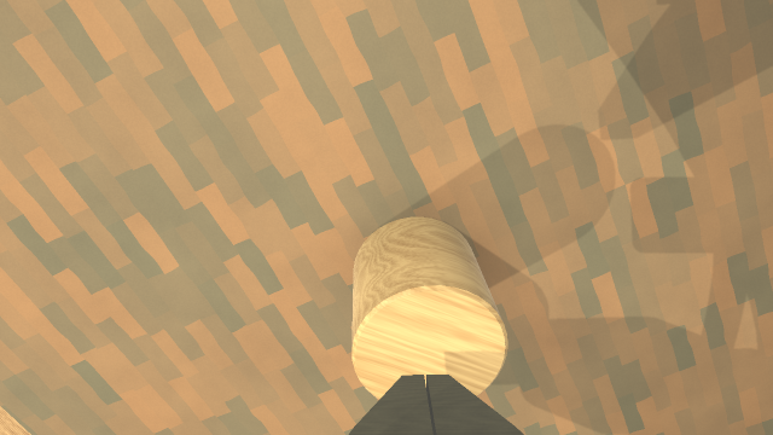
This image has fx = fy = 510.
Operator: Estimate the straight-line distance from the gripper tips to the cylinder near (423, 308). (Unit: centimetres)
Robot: 3.3 centimetres, roughly.
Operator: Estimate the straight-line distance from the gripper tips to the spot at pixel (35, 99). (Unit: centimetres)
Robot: 19.9 centimetres, roughly.
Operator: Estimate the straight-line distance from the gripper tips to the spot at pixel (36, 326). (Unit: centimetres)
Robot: 21.2 centimetres, roughly.
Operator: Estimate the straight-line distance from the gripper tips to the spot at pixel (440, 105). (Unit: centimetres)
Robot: 12.2 centimetres, roughly.
